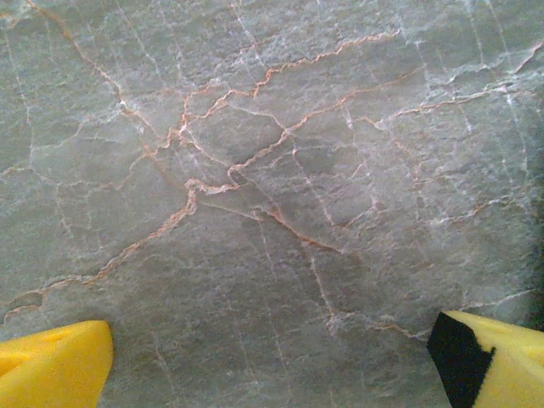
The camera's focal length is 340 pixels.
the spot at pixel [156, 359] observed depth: 10 centimetres
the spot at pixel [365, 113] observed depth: 9 centimetres
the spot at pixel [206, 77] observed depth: 9 centimetres
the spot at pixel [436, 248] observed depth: 9 centimetres
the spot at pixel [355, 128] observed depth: 9 centimetres
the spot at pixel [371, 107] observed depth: 9 centimetres
